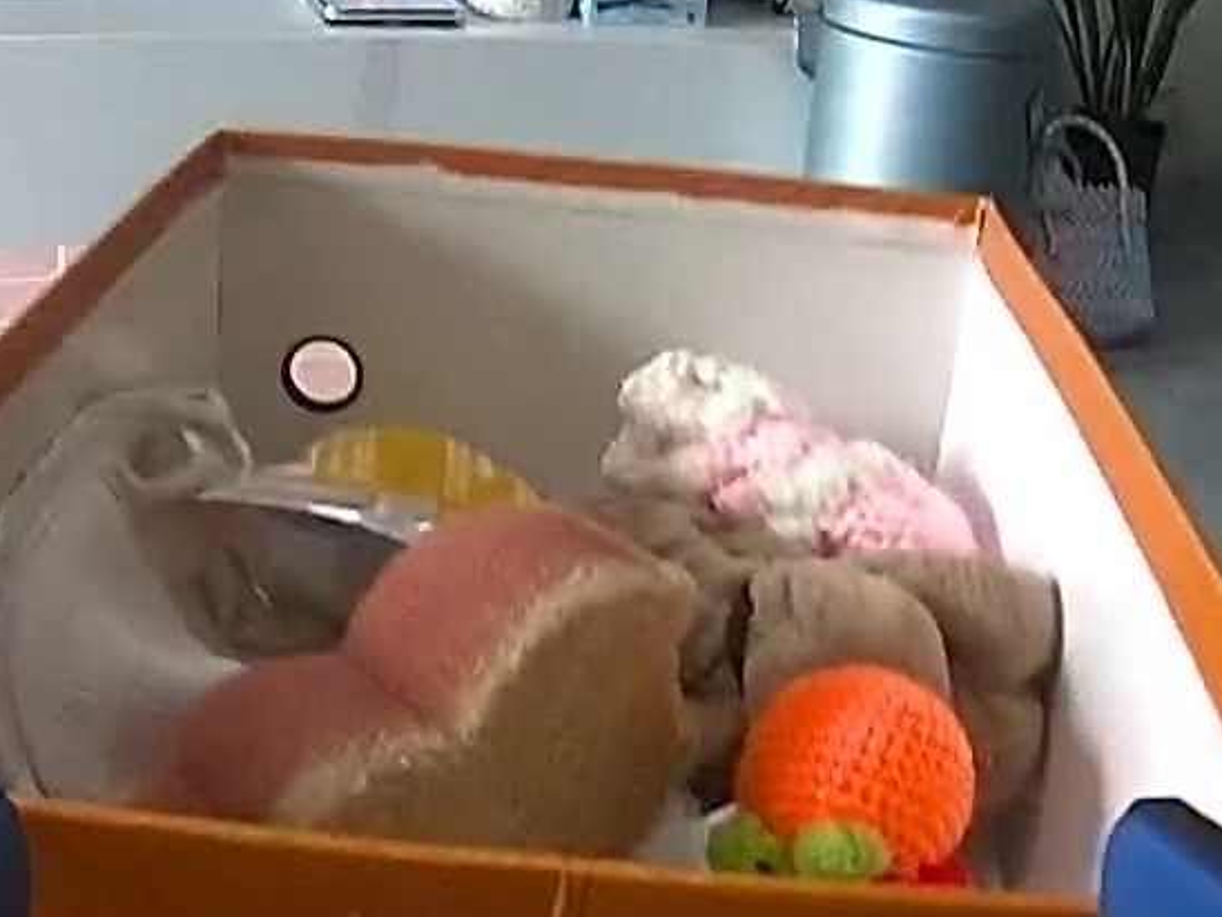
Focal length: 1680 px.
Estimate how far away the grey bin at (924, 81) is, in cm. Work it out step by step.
True span ≈ 24.3 cm
Edge pixels: (805, 65), (1041, 99)
Span in pixels = √((1041 − 805)² + (99 − 65)²) = 238 px
Distance from the camera = focal length × true span ÷ span in pixels = 1680 × 24.3 ÷ 238 = 171.5 cm
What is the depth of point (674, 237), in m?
0.446
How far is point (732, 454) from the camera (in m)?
0.400
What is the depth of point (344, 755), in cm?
24.1
